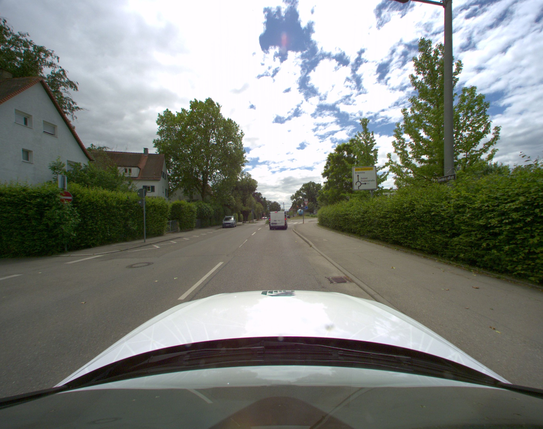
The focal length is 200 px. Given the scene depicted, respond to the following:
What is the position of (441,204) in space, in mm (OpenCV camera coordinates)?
(4904, -258, 5978)

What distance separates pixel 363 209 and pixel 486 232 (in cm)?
652

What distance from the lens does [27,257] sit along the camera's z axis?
860 centimetres

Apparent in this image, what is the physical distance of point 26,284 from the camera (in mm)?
5246

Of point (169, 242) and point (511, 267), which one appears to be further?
point (169, 242)

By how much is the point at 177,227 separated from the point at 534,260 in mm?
22062

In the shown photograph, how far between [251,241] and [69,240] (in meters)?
8.42

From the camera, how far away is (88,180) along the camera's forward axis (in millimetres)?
15581

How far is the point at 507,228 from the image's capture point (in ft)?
13.7

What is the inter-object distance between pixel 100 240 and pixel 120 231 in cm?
152

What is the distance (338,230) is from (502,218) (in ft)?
39.4

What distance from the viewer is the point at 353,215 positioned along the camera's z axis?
40.7ft

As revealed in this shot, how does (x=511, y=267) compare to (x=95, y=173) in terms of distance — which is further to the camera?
(x=95, y=173)

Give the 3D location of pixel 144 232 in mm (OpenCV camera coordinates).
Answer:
(-9711, 1428, 15136)

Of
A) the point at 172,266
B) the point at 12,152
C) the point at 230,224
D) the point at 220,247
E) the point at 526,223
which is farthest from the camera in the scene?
the point at 230,224

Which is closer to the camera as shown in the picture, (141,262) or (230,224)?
(141,262)

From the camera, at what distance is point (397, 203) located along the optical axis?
310 inches

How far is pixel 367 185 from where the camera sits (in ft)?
42.8

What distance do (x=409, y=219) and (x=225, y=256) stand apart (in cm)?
687

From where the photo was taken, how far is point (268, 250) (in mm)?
8763

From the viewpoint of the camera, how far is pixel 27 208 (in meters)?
8.50

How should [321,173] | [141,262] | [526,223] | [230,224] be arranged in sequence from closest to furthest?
[526,223] < [141,262] < [321,173] < [230,224]

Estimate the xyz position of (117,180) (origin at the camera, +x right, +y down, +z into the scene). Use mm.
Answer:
(-13869, -2852, 17817)
